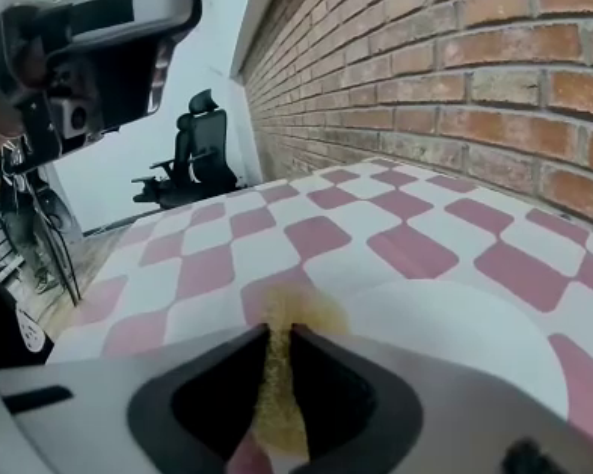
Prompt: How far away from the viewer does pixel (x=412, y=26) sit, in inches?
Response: 11.9 in

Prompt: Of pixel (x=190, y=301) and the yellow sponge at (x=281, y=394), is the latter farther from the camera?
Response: no

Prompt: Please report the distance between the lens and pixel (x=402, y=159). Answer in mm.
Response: 483 mm

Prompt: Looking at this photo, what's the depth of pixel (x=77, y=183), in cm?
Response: 217.2 cm

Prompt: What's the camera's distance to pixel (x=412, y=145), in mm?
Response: 439 mm

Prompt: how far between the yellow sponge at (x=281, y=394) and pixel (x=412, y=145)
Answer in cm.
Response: 50.2 cm

